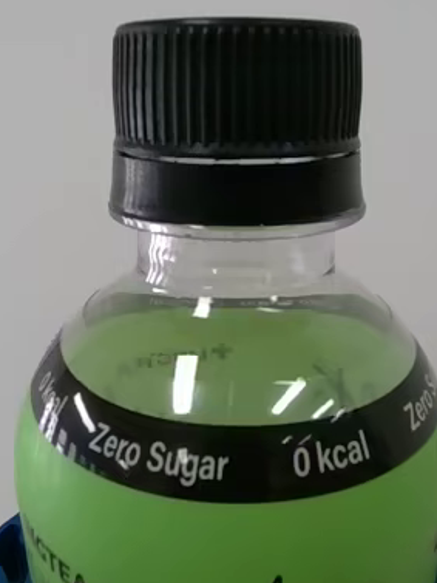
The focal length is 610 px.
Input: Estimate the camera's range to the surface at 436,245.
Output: About 11.1 inches from the camera.
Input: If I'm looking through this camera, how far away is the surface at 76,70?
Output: The depth is 11.8 inches.
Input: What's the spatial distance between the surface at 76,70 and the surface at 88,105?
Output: Just about 0.7 inches.
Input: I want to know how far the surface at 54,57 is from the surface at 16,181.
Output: Around 2.6 inches.
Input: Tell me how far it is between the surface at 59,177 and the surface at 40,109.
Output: About 1.4 inches apart.
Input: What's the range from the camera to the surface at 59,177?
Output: 12.3 inches from the camera.
